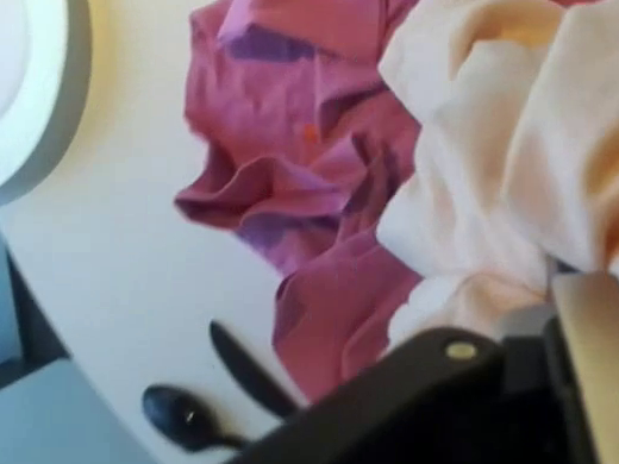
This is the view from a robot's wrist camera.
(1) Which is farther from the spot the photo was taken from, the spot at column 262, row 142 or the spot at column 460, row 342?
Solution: Of the pair the spot at column 262, row 142 and the spot at column 460, row 342, the one farther out is the spot at column 262, row 142.
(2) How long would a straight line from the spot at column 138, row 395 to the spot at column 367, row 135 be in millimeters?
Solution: The distance separating the spot at column 138, row 395 and the spot at column 367, row 135 is roughly 246 mm.
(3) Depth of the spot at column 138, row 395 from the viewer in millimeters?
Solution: Relative to the camera, the spot at column 138, row 395 sits at a depth of 590 mm.
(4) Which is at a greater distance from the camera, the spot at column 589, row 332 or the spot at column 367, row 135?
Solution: Seen from the camera, of the spot at column 589, row 332 and the spot at column 367, row 135 the further one is the spot at column 367, row 135.
